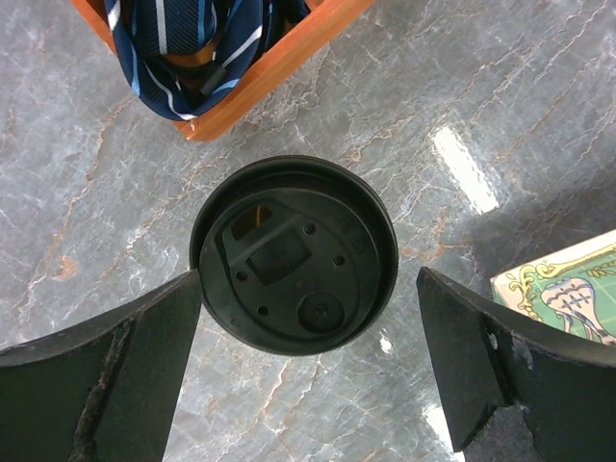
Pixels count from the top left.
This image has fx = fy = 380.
(1) How much more depth does the spot at pixel x=390, y=416 have than the spot at pixel x=528, y=437?
Solution: 0.210 m
(2) Work out how far the spot at pixel x=19, y=429 is from the camera's viewpoint.
Solution: 0.060 m
(3) How far off is the spot at pixel x=297, y=439 from whoever took this picture?
Solution: 0.294 m
